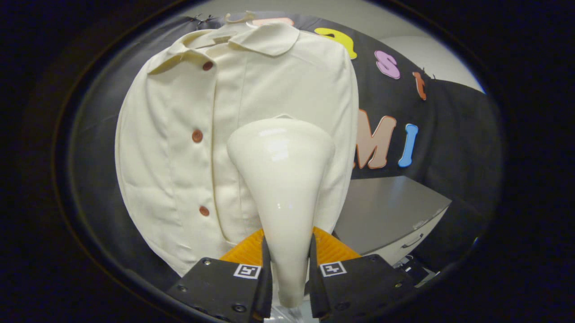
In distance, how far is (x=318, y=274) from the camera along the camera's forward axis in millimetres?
61

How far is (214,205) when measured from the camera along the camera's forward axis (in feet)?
0.492

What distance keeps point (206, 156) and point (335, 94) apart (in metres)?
0.166

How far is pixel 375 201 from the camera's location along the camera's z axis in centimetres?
34.8

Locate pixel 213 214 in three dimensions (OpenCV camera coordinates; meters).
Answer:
(-0.094, 0.066, 0.152)

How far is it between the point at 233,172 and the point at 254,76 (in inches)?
4.82

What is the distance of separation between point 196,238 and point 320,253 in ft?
0.578

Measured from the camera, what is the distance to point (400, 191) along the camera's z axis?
0.410m

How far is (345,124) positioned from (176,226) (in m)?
0.283

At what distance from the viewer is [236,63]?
0.114 m

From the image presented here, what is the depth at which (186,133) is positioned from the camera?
132 mm

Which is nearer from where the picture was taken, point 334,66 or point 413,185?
point 334,66

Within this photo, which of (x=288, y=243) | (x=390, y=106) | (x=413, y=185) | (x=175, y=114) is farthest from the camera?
(x=390, y=106)

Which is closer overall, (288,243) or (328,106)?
(288,243)

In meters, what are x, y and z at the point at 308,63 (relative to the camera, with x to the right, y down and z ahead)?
(0.021, -0.141, 0.130)

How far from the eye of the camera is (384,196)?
37.3cm

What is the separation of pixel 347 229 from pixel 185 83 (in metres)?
0.367

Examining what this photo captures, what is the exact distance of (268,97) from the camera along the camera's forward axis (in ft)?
0.443

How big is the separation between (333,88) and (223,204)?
0.202 metres

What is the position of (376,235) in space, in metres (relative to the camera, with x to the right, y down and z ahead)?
(0.162, 0.148, 0.215)

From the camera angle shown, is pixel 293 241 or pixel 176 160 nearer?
pixel 293 241

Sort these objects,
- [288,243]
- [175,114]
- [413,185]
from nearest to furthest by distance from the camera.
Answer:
[288,243] < [175,114] < [413,185]

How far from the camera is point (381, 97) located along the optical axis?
51.5cm
